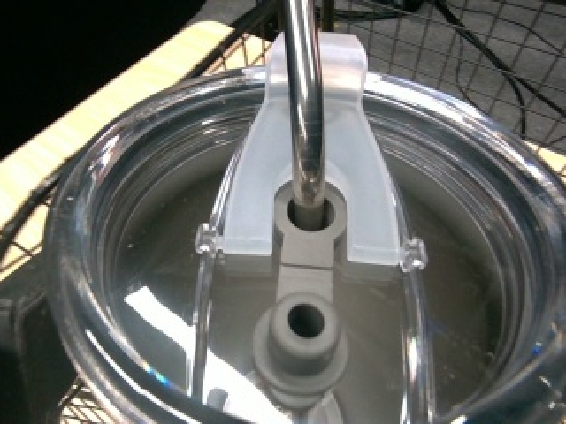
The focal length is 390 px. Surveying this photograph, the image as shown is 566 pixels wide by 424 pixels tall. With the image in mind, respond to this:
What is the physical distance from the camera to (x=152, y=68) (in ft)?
1.289

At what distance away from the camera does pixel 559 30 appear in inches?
52.39

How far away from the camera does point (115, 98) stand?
37.0 cm

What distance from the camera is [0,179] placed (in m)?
0.323

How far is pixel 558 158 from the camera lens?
29.6 cm

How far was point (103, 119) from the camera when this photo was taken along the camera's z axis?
0.354m

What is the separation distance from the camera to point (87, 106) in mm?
366

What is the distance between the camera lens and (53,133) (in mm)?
348
